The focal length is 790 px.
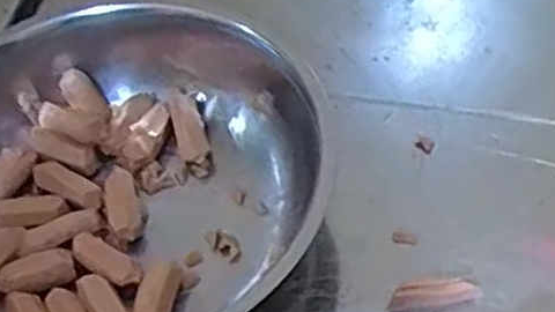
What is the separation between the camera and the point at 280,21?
0.829 metres

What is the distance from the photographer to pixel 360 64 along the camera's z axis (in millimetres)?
593

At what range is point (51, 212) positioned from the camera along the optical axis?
0.501m

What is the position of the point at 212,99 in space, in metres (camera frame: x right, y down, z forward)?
(-0.045, -0.039, 0.546)

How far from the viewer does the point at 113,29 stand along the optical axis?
539mm

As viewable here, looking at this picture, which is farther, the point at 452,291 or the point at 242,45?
the point at 242,45

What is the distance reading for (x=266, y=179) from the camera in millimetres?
504

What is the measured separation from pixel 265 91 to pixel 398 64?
0.382 ft

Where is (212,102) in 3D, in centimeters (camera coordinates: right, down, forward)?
(-4.5, -3.7, 54.5)

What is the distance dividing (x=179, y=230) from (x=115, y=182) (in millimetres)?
56

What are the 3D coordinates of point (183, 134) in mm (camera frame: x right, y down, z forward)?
(-65, -15, 543)

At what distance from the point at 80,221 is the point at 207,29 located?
0.153 meters

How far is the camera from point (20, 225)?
0.494 metres

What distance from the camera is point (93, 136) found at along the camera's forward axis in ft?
1.744

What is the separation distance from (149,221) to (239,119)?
9.0 centimetres

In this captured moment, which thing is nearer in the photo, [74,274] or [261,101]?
[74,274]

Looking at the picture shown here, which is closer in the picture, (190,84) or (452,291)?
(452,291)

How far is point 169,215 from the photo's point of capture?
0.517 meters

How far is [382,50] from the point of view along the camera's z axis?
1.944ft

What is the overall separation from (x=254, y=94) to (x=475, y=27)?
0.678 ft

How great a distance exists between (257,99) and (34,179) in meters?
0.157
